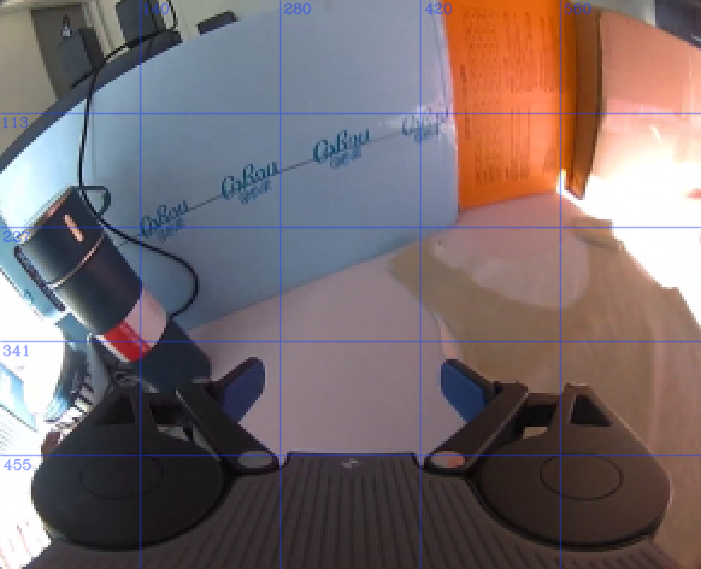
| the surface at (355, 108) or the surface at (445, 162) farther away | surface at (445, 162) |
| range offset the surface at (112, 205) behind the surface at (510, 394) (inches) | 5.9 |
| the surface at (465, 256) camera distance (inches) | 14.1 |
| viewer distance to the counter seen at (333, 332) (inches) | 12.8 |
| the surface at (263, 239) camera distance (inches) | 12.6 |
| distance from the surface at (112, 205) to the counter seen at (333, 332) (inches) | 9.9 |
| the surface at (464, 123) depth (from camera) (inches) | 12.9 |
